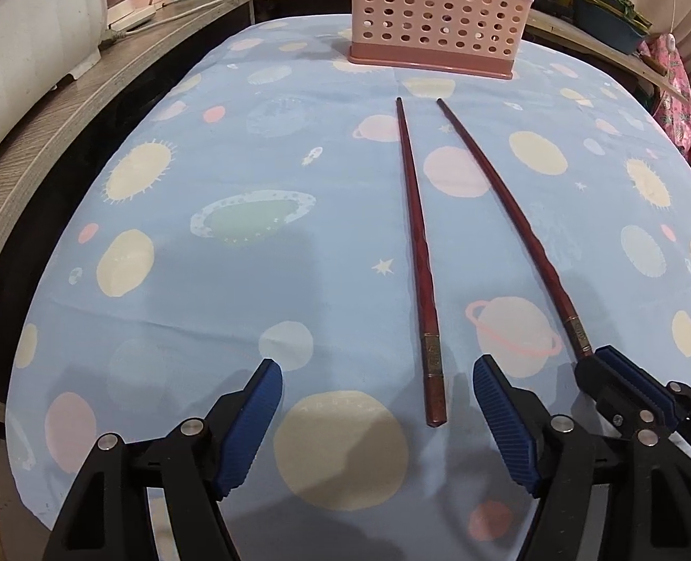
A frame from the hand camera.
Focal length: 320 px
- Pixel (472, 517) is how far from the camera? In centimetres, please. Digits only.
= 9.9
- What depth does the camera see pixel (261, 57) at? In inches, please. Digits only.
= 11.9
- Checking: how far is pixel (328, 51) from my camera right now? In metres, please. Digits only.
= 0.302
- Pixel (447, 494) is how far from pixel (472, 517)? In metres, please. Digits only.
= 0.016
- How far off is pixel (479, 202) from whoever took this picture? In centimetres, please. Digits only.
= 17.9
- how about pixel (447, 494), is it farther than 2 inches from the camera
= Yes.
